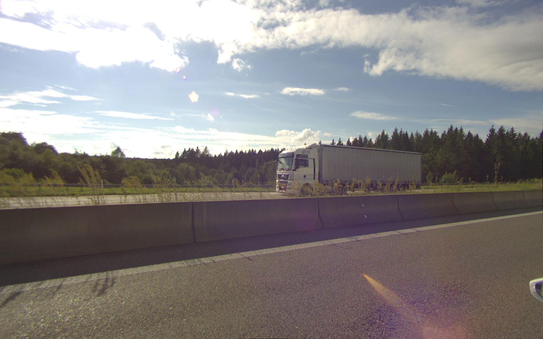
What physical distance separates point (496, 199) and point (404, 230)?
9563 mm

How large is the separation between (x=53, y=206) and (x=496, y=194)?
17090 millimetres

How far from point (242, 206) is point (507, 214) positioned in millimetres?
10343

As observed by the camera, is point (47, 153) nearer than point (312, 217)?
No

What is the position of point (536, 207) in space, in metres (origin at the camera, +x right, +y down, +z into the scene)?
(12.13, 1.59, 12.83)

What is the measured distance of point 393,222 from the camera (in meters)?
8.38

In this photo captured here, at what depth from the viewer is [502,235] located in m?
6.86

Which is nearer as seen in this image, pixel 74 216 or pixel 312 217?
pixel 74 216

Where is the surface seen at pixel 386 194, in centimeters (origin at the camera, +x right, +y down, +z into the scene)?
(383, 74, 944)

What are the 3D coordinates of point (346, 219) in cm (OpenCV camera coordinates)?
(216, 135, 820)

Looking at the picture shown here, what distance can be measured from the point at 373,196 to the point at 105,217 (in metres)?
7.51

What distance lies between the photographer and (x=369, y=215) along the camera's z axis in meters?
8.70

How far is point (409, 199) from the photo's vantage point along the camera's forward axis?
33.0 feet

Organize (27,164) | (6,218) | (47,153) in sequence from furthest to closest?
1. (47,153)
2. (27,164)
3. (6,218)

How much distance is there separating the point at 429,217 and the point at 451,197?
2859mm

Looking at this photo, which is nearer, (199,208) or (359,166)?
(199,208)

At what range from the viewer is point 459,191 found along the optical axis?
11.9 metres

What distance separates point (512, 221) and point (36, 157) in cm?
8894

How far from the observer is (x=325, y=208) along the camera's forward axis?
799cm

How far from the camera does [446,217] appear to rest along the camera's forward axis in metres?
9.40

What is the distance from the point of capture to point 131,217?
17.9ft

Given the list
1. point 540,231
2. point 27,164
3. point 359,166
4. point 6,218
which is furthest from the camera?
point 27,164

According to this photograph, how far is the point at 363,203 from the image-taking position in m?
8.82
